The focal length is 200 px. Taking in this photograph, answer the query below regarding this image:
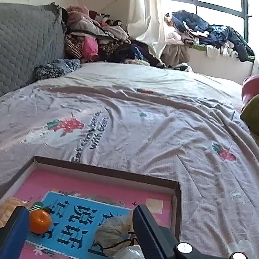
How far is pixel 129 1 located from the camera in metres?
2.108

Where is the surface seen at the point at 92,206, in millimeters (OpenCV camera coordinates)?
(-60, 130, 320)

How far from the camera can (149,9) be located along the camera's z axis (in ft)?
6.892

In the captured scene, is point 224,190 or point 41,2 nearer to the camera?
point 224,190

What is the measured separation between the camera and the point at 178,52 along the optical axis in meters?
2.449

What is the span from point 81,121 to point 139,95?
29.9 centimetres

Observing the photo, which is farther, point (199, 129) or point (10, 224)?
point (199, 129)

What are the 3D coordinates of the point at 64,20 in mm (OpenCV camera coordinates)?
(-548, -1060, 1632)

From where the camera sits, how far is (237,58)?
2356 mm

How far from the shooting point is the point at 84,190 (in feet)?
1.158

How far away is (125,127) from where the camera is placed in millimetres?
573

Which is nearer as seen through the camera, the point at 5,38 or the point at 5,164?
the point at 5,164

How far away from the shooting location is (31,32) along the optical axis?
1159 mm

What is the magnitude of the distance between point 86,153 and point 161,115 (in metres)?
0.300

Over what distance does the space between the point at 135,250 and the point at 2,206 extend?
224mm

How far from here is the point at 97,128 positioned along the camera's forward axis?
0.555 meters

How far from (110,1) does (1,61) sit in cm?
190.9
